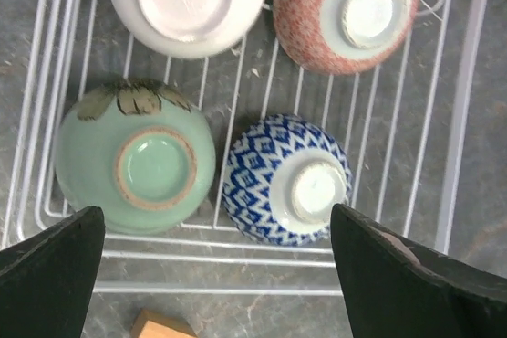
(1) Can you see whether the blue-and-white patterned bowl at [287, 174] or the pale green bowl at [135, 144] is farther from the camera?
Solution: The blue-and-white patterned bowl.
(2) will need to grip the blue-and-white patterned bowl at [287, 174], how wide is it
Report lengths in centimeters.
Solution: 10.1 cm.
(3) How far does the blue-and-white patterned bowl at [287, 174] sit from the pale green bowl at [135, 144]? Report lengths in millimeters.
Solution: 119 mm.
